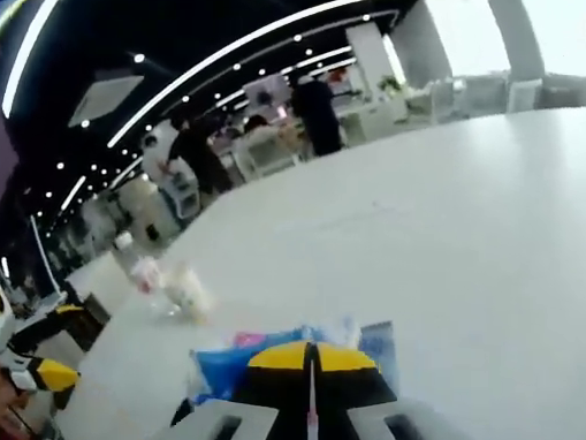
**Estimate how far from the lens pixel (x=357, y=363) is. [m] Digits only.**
0.08

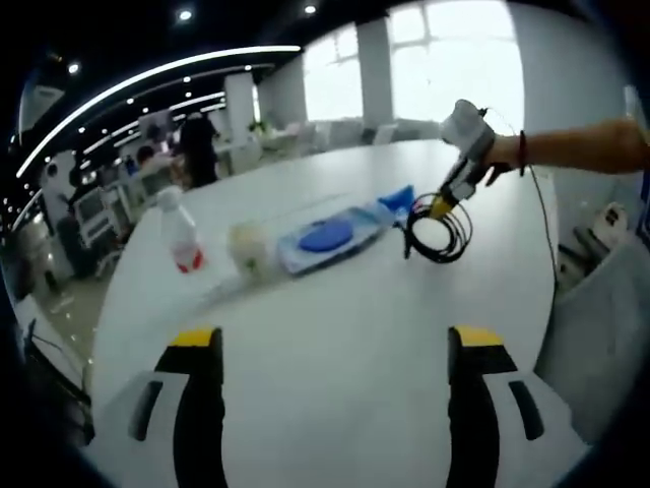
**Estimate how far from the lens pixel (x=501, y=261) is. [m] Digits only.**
0.30

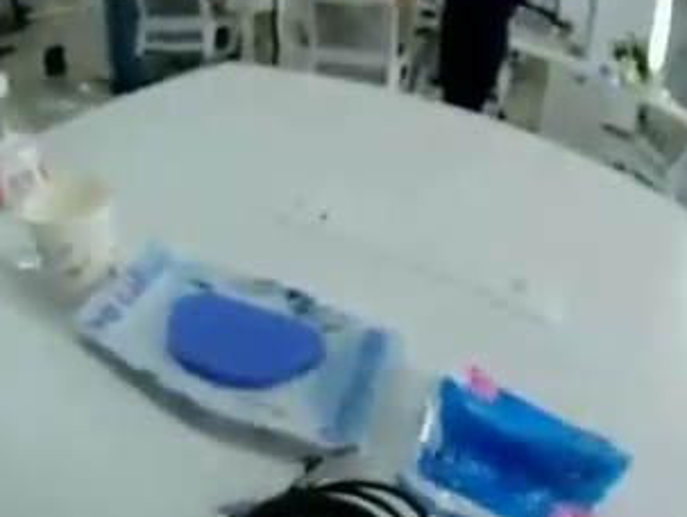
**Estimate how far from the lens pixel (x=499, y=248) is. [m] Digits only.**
0.48

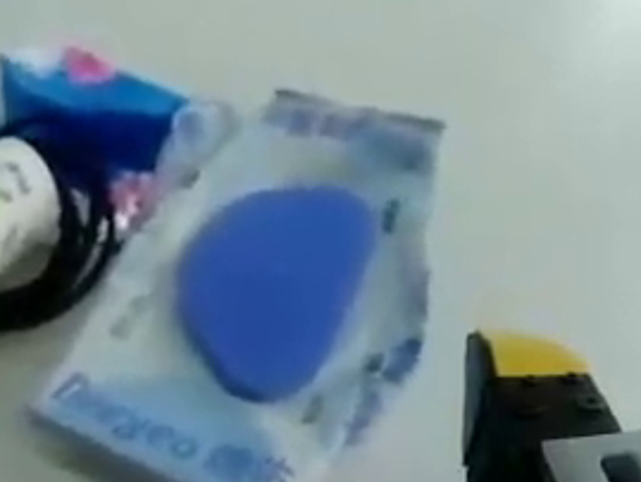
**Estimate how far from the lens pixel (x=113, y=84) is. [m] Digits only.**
0.27

